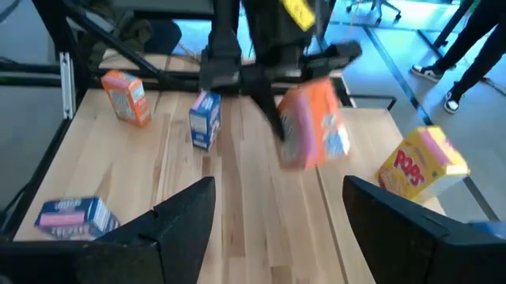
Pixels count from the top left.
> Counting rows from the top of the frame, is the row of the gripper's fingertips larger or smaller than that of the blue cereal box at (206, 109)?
larger
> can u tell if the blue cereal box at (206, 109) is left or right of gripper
left
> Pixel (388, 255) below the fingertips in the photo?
yes
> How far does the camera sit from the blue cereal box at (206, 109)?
0.528 metres
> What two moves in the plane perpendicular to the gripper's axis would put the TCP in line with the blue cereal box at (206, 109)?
0.117 metres left; 0.066 metres down
